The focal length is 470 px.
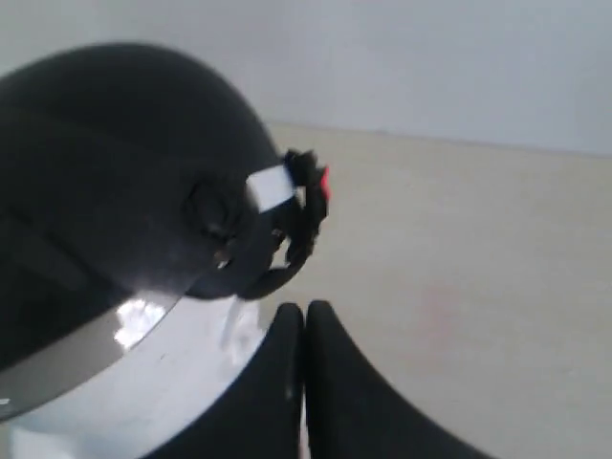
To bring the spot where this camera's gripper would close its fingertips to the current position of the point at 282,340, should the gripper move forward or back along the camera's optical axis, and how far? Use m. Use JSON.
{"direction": "back", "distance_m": 0.026}

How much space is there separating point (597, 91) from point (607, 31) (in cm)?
8.2

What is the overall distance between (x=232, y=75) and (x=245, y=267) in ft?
1.806

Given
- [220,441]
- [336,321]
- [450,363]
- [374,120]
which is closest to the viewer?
[220,441]

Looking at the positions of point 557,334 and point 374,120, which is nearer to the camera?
point 557,334

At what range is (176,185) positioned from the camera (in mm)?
223

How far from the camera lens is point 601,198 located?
0.596 metres

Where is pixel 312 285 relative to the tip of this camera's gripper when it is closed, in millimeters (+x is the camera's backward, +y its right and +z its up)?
(-464, 10, -67)

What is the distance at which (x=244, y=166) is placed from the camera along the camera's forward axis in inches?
9.89

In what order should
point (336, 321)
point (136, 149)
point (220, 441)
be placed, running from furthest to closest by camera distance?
point (136, 149) > point (336, 321) > point (220, 441)

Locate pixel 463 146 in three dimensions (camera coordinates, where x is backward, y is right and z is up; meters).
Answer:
(-0.689, 0.231, 0.085)

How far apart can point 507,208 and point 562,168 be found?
103 mm

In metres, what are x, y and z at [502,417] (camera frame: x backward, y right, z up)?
(-0.459, 0.191, -0.205)

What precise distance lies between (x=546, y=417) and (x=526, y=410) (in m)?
0.018

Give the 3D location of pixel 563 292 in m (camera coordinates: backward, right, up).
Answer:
(-0.528, 0.288, -0.096)

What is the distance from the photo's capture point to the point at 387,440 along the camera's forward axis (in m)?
0.062

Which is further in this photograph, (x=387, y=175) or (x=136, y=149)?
(x=387, y=175)

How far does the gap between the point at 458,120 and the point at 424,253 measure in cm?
20.4

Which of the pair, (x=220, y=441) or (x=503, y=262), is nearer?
(x=220, y=441)

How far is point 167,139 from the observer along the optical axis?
0.229 metres

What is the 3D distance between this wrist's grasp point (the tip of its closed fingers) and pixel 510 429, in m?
0.426

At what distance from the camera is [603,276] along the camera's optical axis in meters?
0.531

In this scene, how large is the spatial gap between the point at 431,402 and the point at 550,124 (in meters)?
0.384

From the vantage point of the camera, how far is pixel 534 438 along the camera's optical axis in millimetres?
444

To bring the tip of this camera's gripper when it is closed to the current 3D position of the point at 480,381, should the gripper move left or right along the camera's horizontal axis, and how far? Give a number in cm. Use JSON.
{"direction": "right", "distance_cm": 18.0}

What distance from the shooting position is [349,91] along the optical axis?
0.681 meters

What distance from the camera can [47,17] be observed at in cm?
76.4
